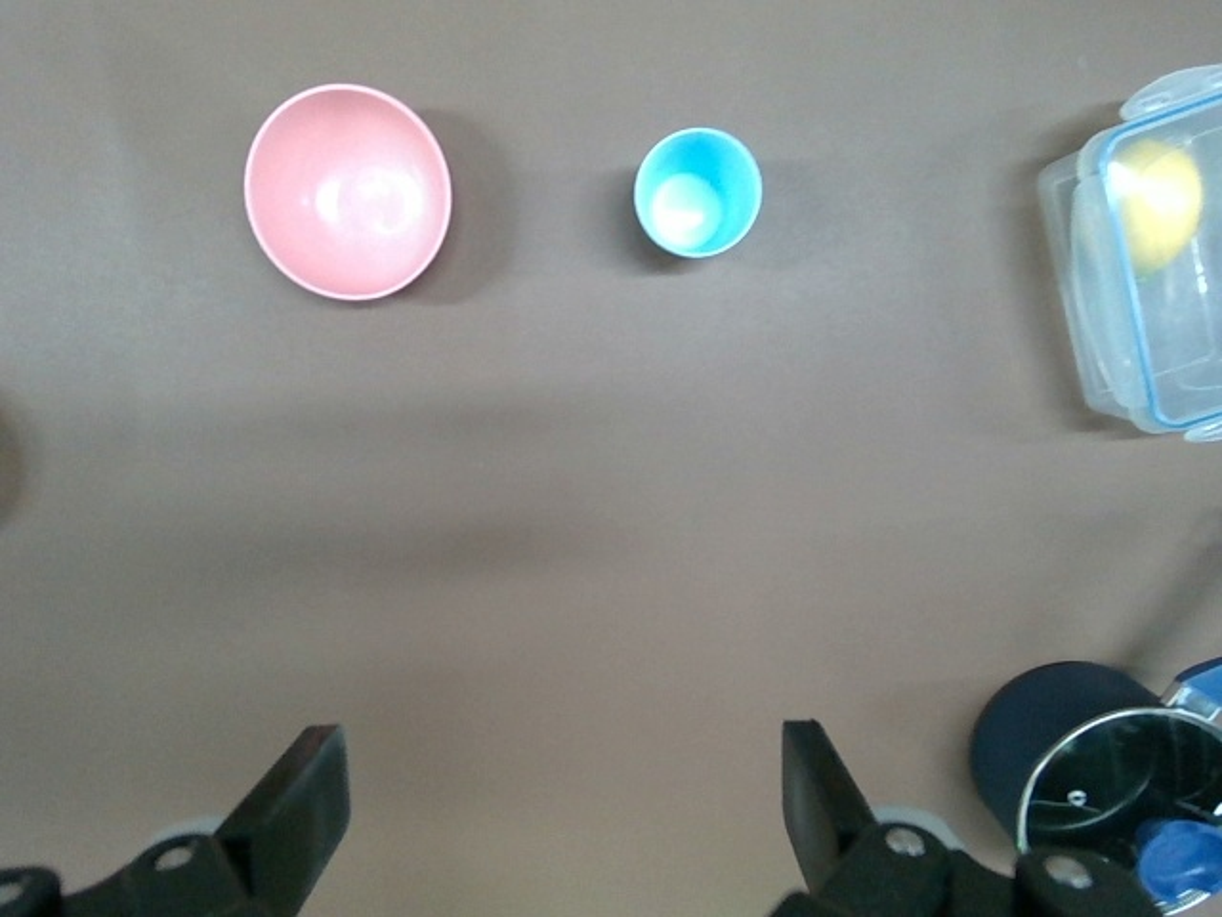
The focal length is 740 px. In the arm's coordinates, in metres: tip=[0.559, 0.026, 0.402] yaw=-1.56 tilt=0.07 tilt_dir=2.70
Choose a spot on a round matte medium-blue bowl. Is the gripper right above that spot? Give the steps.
Round matte medium-blue bowl: at (697, 195)
Spot straight below the gripper: (611, 446)
Error right in the picture ≈ 0.064 m
Error up in the picture ≈ 0.178 m
Picture right, in the arm's axes = (cos(yaw), sin(yaw)) = (cos(-1.56), sin(-1.56)) = (0.011, -1.000)
Picture up, in the arm's axes = (-sin(yaw), cos(yaw)) = (1.000, 0.011)
Move = error right · picture right + error up · picture up = 0.064 · (0.011, -1.000) + 0.178 · (1.000, 0.011) = (0.179, -0.062) m
Target = tip + move = (0.559, 0.026) + (0.179, -0.062) = (0.738, -0.036) m
Length of the move = √(0.179² + (-0.062)²) = 0.189 m
Lined up (within 0.02 m)? 0.189 ≥ 0.02, so no
